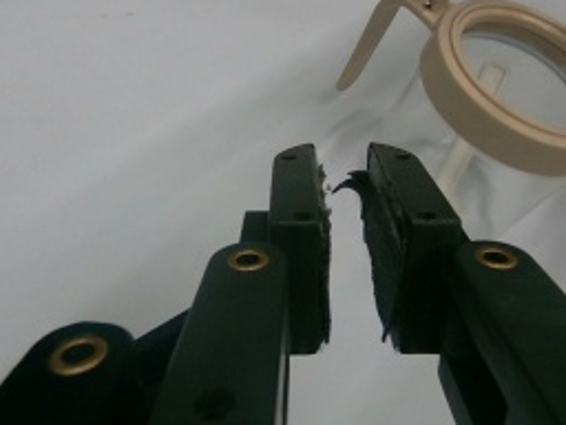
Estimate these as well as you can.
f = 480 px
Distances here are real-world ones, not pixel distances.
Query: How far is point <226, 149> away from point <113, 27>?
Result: 10.1 centimetres
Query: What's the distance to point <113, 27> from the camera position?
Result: 26.8 centimetres
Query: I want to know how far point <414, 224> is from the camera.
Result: 7.8 centimetres
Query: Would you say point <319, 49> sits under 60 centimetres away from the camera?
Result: yes
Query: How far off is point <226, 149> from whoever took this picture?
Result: 24.1 centimetres
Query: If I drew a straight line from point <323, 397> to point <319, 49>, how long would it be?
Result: 20.5 centimetres
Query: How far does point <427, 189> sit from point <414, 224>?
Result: 1.5 centimetres
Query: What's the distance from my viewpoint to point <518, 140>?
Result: 15.8 centimetres
